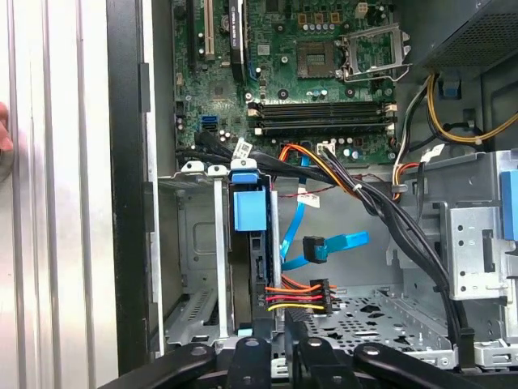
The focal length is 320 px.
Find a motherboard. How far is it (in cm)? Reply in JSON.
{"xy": [273, 73], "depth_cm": 35.7}
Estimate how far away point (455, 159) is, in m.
0.25
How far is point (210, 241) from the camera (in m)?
0.37
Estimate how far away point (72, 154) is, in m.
0.37
